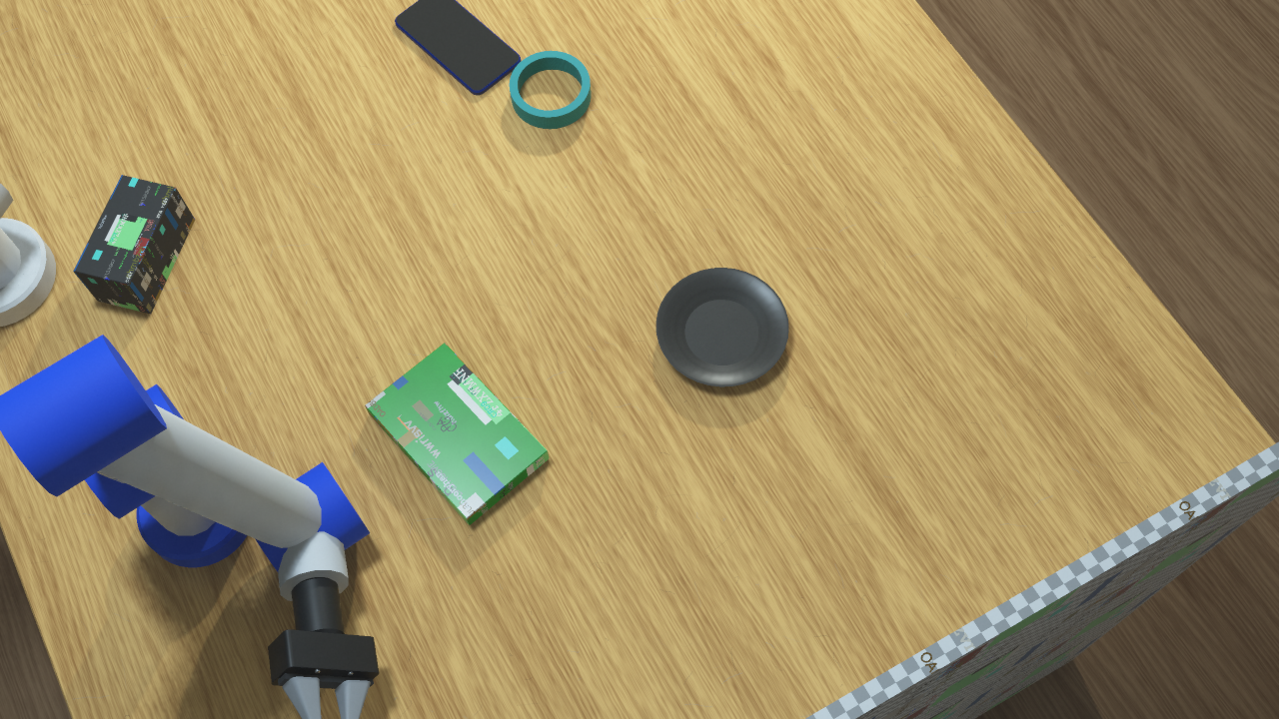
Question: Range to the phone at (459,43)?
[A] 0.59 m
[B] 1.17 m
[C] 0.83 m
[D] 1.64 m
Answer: D

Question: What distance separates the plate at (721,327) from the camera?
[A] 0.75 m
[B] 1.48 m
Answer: B

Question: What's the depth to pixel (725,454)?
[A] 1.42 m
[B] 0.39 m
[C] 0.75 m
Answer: A

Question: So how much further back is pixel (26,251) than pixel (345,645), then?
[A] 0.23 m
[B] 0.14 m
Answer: A

